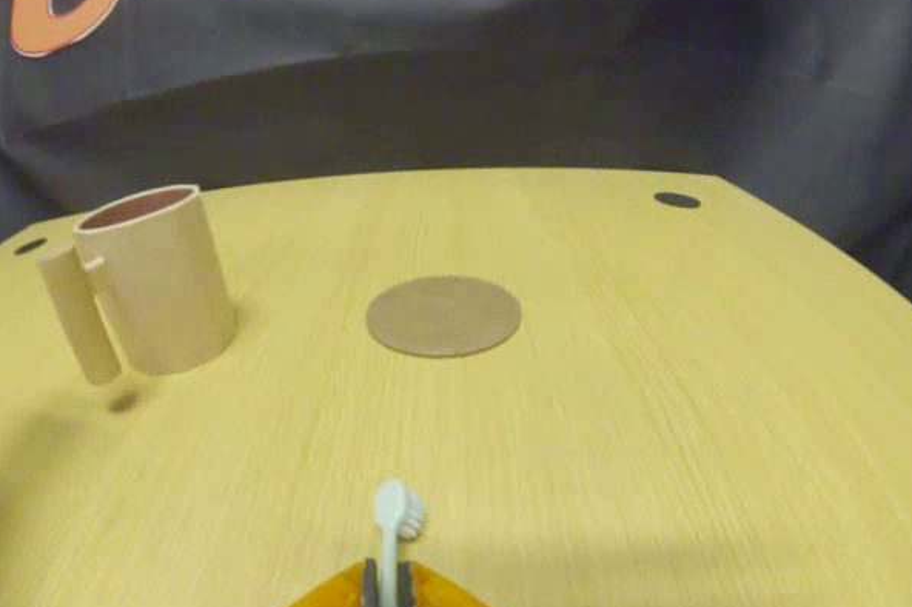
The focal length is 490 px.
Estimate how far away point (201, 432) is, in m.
0.225
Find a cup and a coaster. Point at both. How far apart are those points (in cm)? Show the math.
Cup: pixel (154, 281), depth ~ 23.6 cm
Coaster: pixel (442, 316), depth ~ 29.7 cm
Difference in the image plane ~ 15.6 cm
Depth difference = 29.7 - 23.6 = 6.1 cm
Total distance = sqrt(difference in the image plane**2 + depth difference**2) = sqrt(15.6**2 + 6.1**2) = 16.8 cm
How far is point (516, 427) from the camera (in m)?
0.211
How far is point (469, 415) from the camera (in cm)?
22.1
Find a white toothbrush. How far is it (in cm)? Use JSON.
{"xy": [393, 519], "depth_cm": 16.3}
